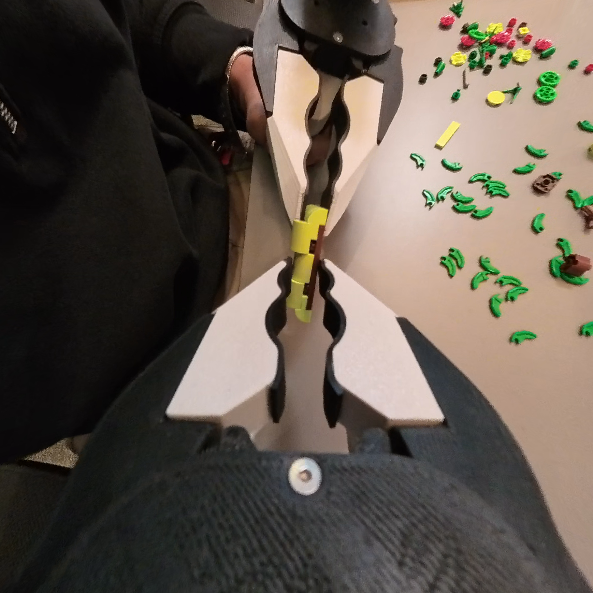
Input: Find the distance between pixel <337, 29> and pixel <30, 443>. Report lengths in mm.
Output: Around 301 mm
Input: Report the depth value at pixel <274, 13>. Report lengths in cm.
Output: Around 15.1 cm
